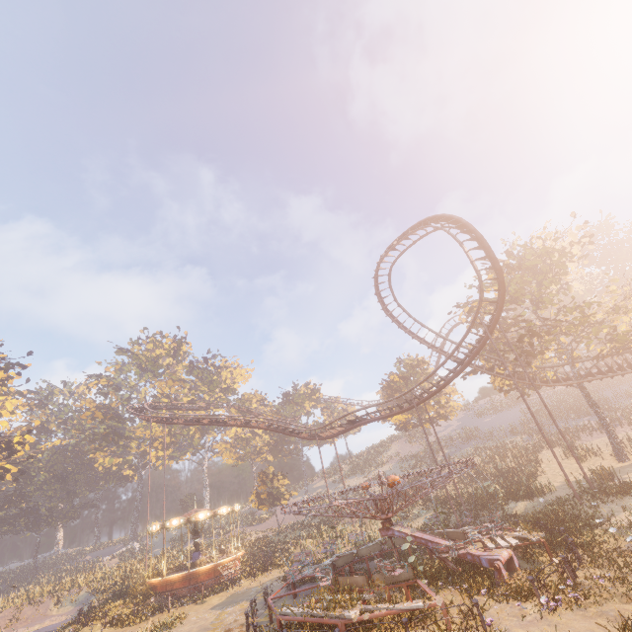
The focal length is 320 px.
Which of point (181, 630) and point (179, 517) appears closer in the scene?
point (181, 630)

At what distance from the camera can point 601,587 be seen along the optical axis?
916 centimetres

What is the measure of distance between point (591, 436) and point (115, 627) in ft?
144

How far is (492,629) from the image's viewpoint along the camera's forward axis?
8.43 m

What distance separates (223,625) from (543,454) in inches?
1348

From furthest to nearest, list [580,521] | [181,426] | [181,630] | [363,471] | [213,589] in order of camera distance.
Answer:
1. [181,426]
2. [363,471]
3. [213,589]
4. [181,630]
5. [580,521]

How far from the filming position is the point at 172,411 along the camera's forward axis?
6681 centimetres

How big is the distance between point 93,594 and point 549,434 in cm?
5143

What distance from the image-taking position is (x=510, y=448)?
37719 mm

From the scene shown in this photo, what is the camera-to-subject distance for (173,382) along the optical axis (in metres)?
64.9

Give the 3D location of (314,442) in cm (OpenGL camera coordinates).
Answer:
(-27, -2352, -5856)

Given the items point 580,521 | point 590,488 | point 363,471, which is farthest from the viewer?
point 363,471

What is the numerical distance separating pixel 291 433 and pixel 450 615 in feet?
80.6

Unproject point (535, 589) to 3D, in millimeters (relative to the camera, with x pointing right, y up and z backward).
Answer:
(6296, -7824, -9055)

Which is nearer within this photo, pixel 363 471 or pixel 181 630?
pixel 181 630

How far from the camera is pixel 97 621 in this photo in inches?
789

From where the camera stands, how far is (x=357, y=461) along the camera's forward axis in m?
69.2

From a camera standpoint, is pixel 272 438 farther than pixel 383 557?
Yes

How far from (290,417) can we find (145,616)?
4213cm

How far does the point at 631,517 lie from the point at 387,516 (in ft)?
33.2

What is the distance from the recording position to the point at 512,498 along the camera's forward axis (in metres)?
22.3

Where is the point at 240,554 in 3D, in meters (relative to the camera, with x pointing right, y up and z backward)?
(-6.54, -20.66, -27.38)

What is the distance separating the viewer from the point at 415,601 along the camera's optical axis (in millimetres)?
9445
